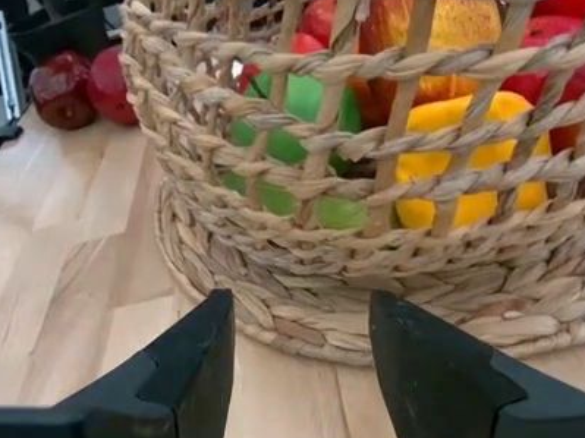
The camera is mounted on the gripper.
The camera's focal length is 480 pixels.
[INFO] farther of the spot at pixel x=100, y=135 and the spot at pixel x=405, y=164: the spot at pixel x=100, y=135
[INFO] the spot at pixel x=30, y=309 depth from viewpoint: 0.326 m
[INFO] farther of the spot at pixel x=271, y=57 and the spot at pixel x=447, y=364: the spot at pixel x=271, y=57
[INFO] the spot at pixel x=16, y=369 depth estimate: 0.285 m
[INFO] distance from the spot at pixel x=427, y=359 to the spot at pixel x=30, y=309: 0.326 m
